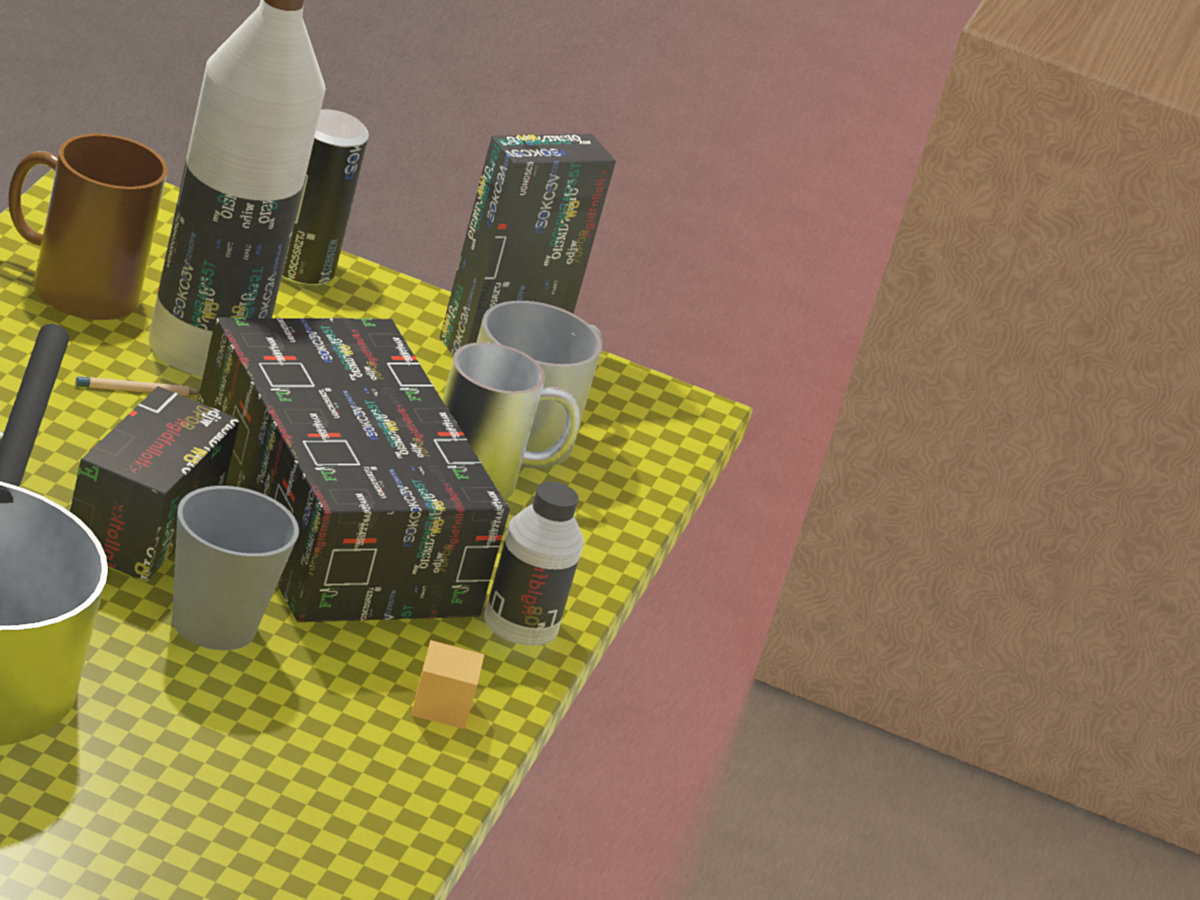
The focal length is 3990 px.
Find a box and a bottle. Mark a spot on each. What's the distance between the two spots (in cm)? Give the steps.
Box: at (356, 467), depth ≈ 274.5 cm
Bottle: at (536, 568), depth ≈ 274.7 cm
Offset across the image ≈ 14.2 cm
Depth offset = 274.7 − 274.5 = 0.2 cm
Distance = √(offset across the image² + depth offset²) = √(14.2² + 0.2²) = 14.2 cm
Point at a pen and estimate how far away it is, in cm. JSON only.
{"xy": [132, 385], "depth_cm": 293.1}
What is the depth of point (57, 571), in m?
2.627
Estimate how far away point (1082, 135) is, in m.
3.844
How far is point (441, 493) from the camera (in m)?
2.743
